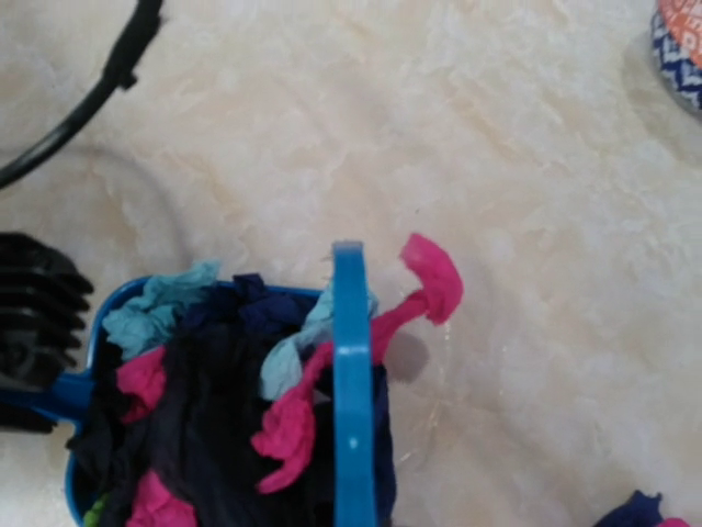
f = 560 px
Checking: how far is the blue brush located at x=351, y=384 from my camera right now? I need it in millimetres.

Around 113 millimetres.

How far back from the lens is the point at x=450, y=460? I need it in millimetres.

The camera is 239 millimetres from the point at x=450, y=460.

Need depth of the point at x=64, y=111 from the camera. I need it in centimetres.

29.0 centimetres, roughly.

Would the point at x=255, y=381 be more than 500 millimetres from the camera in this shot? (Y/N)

N

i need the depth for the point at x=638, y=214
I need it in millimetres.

I'd estimate 288 millimetres.

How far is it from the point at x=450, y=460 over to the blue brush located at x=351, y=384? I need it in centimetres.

About 14.8 centimetres apart.

